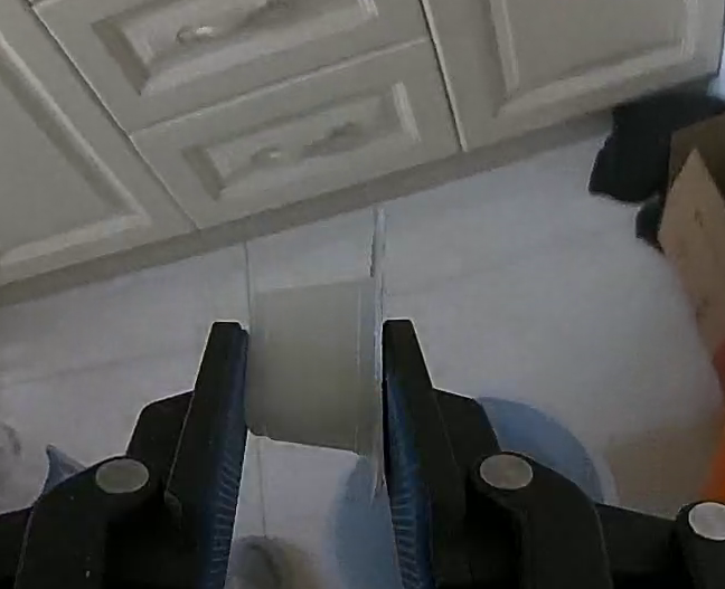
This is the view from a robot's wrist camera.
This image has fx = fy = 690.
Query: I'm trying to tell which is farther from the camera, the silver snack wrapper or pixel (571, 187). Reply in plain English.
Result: This image doesn't seem to have a silver snack wrapper in it.
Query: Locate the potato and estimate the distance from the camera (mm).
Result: I can't answer that: there isn't a potato in the photo.
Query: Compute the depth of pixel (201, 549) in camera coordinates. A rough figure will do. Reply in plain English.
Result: 75 millimeters.
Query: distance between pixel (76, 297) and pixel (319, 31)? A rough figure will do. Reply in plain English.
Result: Somewhere around 649 millimeters.
